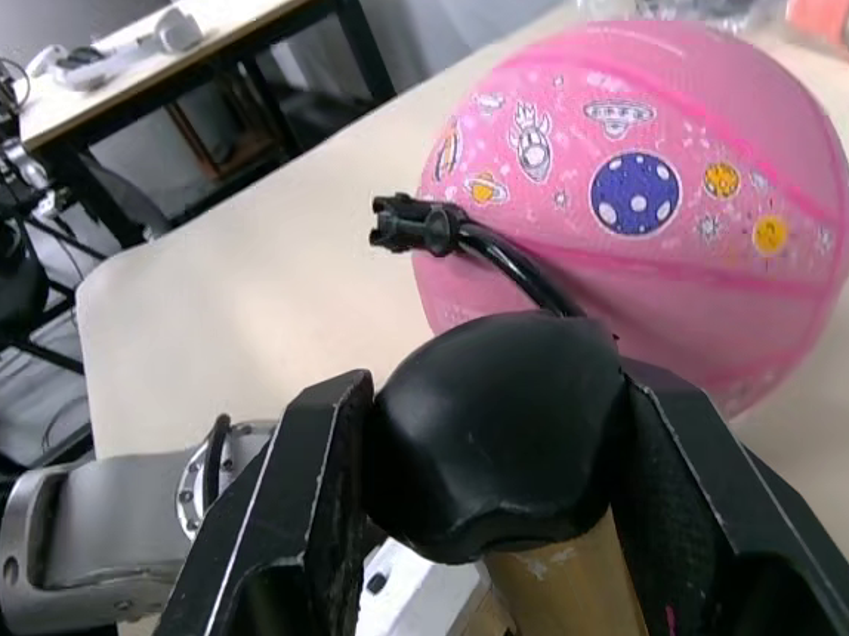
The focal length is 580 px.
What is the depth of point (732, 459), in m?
0.064
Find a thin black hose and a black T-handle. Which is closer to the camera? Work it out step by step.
Thin black hose: pixel (512, 261), depth ≈ 15.8 cm
Black T-handle: pixel (494, 426), depth ≈ 7.5 cm
Depths: 7.5 < 15.8
Closer: black T-handle
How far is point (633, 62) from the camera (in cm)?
17.2
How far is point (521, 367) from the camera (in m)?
0.081
